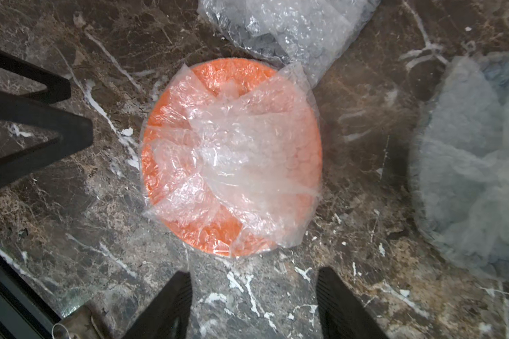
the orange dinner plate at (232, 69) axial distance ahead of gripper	13.1 cm
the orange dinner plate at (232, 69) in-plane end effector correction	left by 1.9 cm / up by 6.2 cm
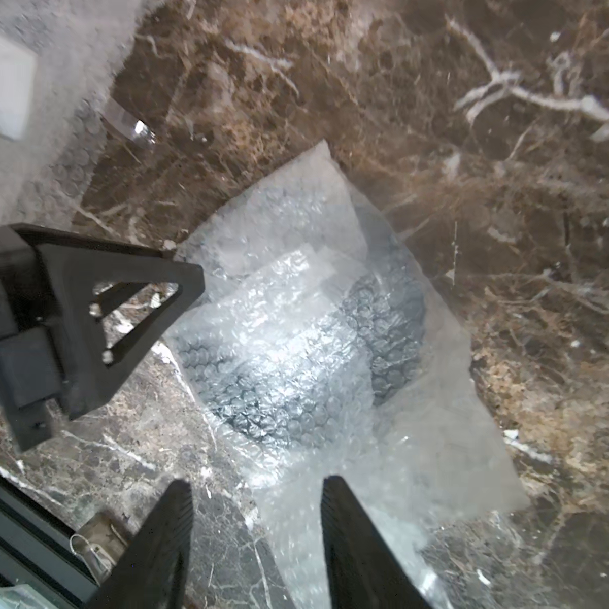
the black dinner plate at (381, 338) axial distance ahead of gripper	11.4 cm
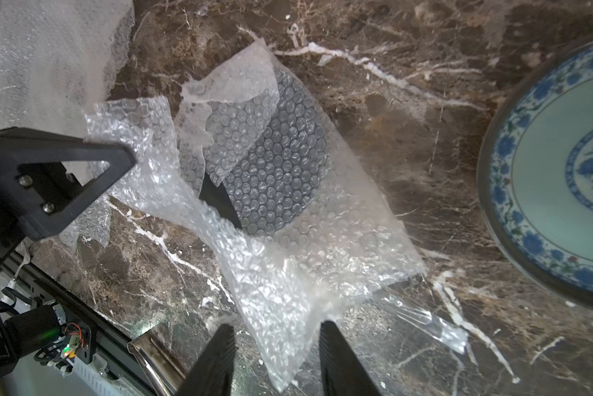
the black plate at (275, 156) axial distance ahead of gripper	12.6 cm
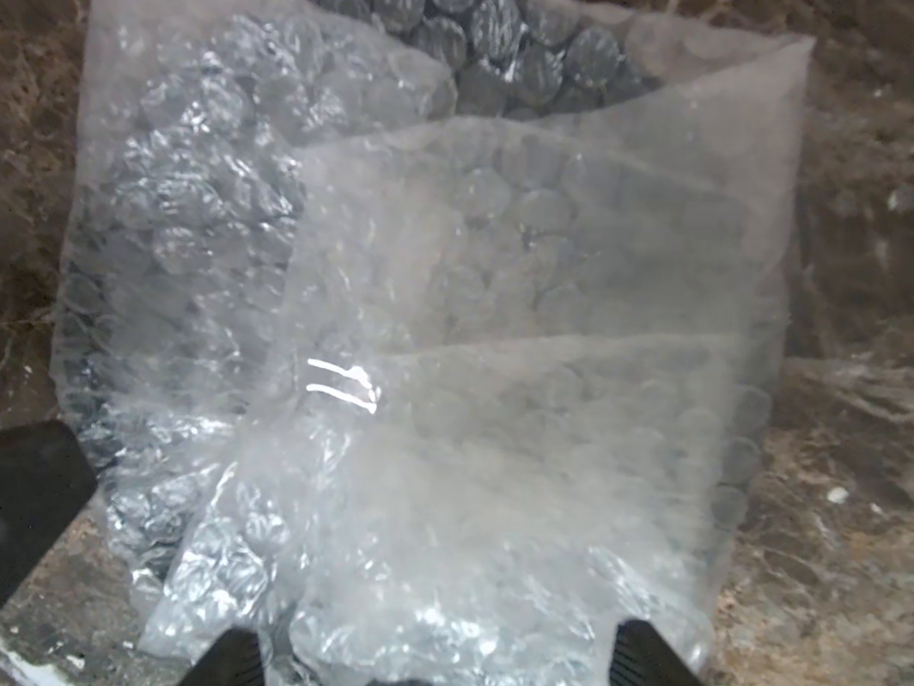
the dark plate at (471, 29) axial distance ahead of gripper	5.3 cm
